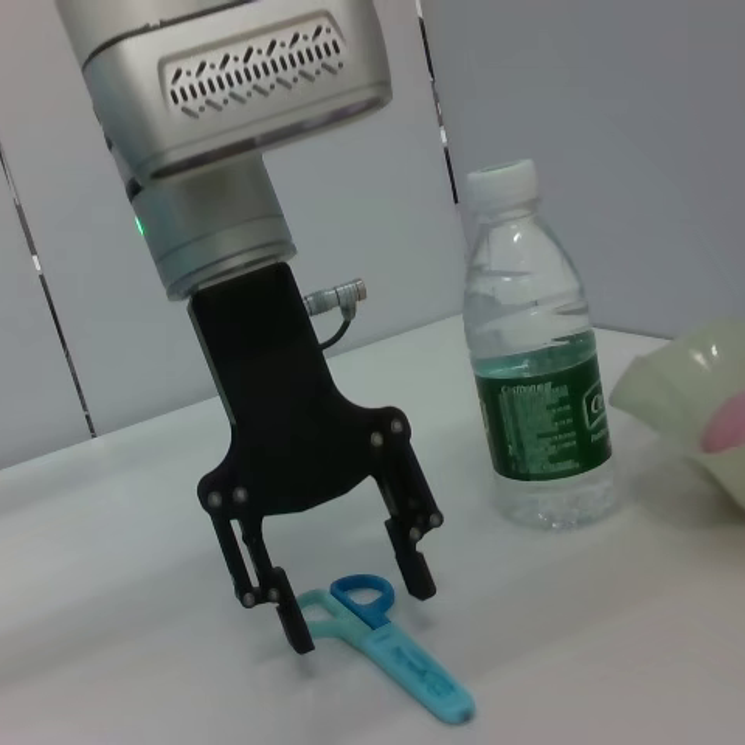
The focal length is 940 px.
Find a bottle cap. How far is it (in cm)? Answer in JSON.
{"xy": [502, 187], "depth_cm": 43.2}
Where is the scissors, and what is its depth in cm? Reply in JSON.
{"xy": [360, 624], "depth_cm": 41.4}
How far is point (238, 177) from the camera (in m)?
0.337
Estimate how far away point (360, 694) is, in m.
0.375
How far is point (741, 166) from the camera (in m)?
0.596
